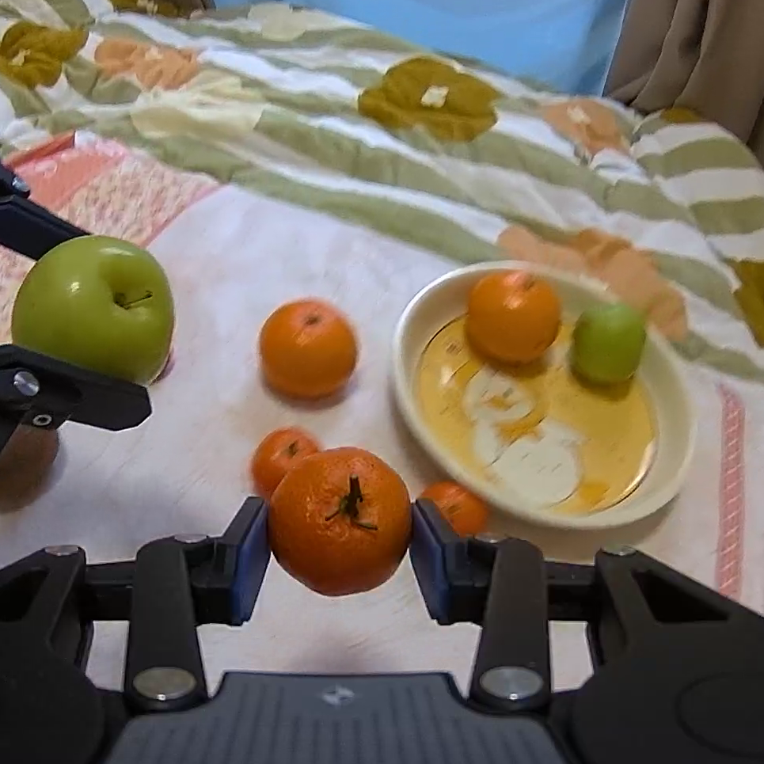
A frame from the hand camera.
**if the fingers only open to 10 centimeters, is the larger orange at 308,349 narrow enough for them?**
Yep.

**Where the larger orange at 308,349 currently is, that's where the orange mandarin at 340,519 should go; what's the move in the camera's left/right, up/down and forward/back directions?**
Left: 1.6 centimeters, up: 4.4 centimeters, forward: 19.6 centimeters.

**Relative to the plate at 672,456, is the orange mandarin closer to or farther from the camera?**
Closer.

